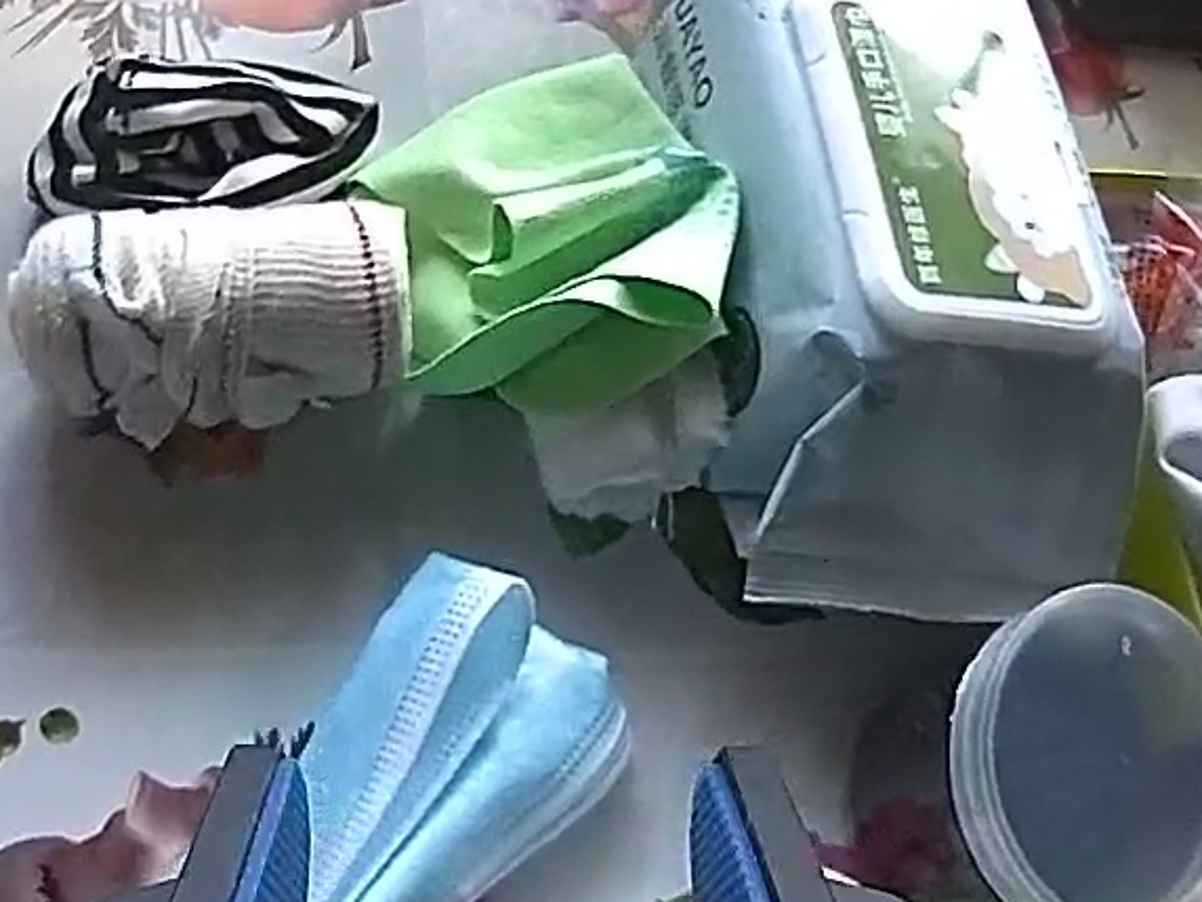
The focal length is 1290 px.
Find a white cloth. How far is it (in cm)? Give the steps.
Position in the image: (152, 322)
Edge pixels: (12, 336), (406, 315)
Size in pixels = √((406 - 12)² + (336 - 315)²) = 395 px
Actual size ≈ 7.7 cm
Distance = focal length × actual size / size in pixels = 1290 × 7.7 / 395 = 25.1 cm
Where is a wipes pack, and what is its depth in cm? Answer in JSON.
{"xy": [934, 341], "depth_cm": 24.3}
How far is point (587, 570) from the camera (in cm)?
27.9
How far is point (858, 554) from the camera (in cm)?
25.9
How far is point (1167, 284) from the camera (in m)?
0.305
